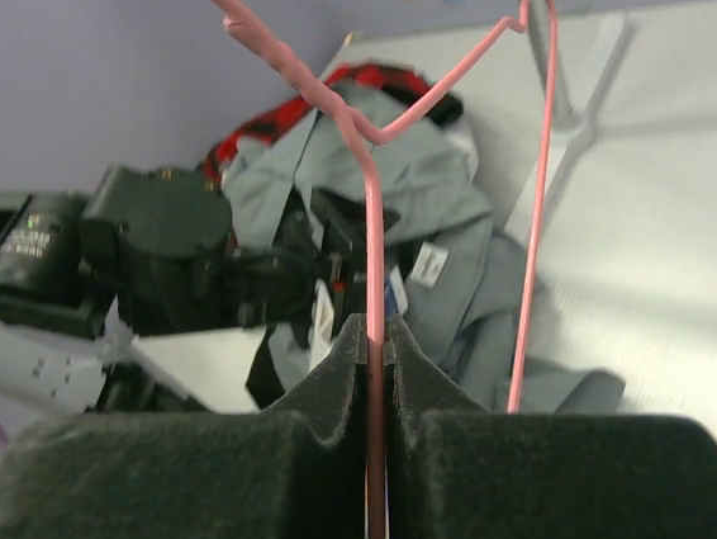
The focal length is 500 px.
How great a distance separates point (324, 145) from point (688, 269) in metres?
0.376

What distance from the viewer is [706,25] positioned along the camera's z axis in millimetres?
549

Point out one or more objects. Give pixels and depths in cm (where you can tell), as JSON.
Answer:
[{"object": "wire", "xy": [373, 237]}, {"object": "shirt", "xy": [455, 212], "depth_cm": 42.1}]

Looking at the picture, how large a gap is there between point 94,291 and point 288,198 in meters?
0.287

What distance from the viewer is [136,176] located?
256mm

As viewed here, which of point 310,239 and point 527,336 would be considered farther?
point 527,336

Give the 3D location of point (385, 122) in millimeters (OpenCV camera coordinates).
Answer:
(30, -158, 534)

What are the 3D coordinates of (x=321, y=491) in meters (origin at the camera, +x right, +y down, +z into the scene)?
(-0.004, 0.021, 0.047)

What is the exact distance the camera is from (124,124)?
79.9 centimetres

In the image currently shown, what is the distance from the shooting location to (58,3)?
70.6cm

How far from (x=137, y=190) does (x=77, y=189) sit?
2.009 feet

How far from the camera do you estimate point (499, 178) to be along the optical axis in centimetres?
60.0

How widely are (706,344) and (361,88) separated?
0.414 meters

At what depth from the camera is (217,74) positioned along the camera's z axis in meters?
0.888

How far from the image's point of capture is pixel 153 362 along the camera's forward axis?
0.785 meters

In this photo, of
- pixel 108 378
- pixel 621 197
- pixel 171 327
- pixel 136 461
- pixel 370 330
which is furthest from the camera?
pixel 108 378

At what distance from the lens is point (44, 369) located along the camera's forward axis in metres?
0.500

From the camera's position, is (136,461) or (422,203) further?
(422,203)
